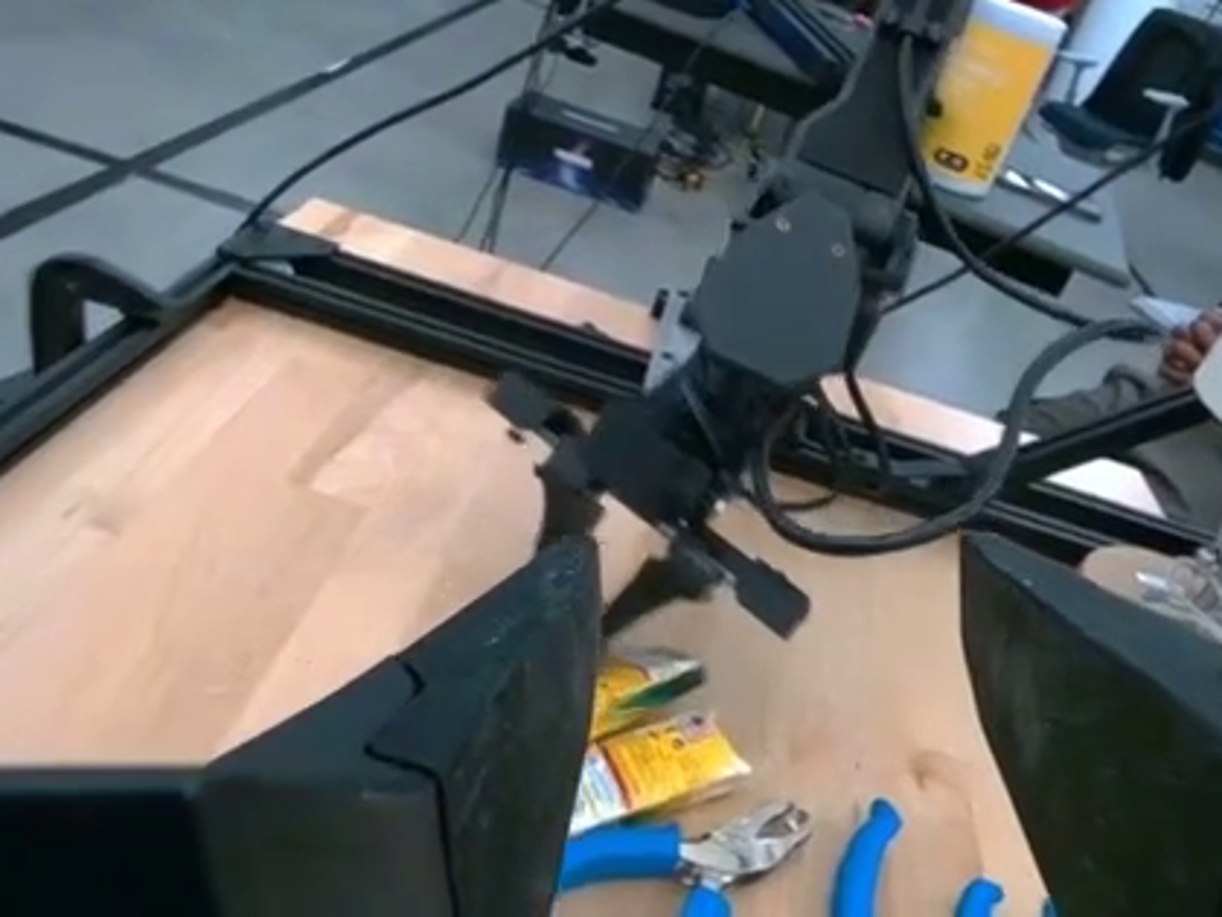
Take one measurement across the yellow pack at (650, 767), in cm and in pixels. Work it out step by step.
Actual size: about 3.5 cm
Opposite edges: (638, 727), (662, 808)
Apparent size = sqrt((662 - 638)^2 + (808 - 727)^2) = 84 px
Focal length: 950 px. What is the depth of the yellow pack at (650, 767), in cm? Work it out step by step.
Depth = focal length * actual size / apparent size = 950 * 3.5 / 84 = 39.6 cm
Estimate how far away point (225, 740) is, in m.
0.37
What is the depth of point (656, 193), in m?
3.40
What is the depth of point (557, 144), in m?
3.16
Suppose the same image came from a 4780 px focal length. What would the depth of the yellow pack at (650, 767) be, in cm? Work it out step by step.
Depth = focal length * actual size / apparent size = 4780 * 3.5 / 84 = 199.2 cm
